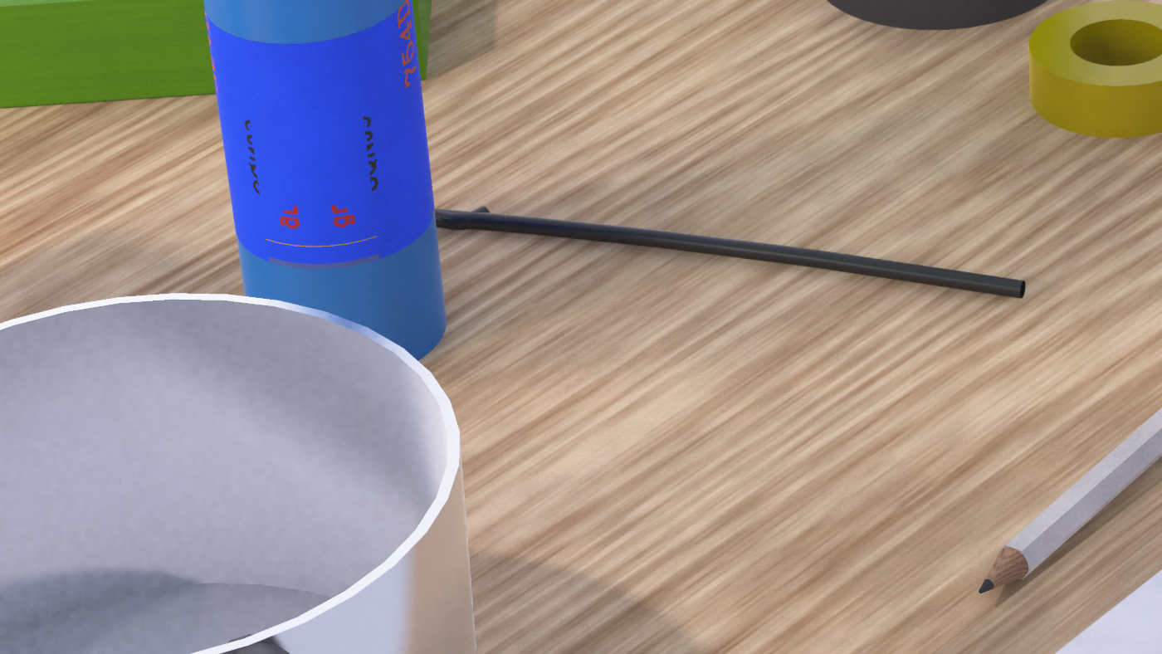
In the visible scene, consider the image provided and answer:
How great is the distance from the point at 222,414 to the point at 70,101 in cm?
30.8

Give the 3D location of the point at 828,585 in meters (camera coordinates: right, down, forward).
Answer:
(0.068, 0.071, 1.131)

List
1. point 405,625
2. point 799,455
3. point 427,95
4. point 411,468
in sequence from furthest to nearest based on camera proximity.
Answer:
point 427,95 → point 799,455 → point 411,468 → point 405,625

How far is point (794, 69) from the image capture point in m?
1.382

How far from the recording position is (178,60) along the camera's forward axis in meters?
1.390

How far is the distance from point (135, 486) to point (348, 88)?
0.450 feet

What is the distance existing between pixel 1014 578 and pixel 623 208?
24.3cm

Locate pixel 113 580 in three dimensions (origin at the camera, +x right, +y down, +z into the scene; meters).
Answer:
(-0.129, 0.070, 1.143)

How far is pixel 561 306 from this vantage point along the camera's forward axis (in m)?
1.265

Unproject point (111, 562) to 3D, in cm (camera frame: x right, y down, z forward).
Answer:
(-12.9, 6.5, 114.0)

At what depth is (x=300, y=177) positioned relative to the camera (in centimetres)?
120.0

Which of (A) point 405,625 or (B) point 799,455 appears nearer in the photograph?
(A) point 405,625

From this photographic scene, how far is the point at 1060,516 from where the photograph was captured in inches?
44.57

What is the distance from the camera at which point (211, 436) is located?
1.122 m

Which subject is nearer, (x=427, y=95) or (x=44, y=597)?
(x=44, y=597)

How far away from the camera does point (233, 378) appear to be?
1111 millimetres

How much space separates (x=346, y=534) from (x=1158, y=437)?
0.231 metres

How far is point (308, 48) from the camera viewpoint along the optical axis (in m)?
1.177

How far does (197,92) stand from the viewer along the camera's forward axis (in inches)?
54.98

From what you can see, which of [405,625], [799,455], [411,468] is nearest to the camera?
[405,625]

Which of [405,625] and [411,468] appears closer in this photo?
[405,625]

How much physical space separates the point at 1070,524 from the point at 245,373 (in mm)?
229

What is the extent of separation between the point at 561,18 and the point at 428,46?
0.156ft
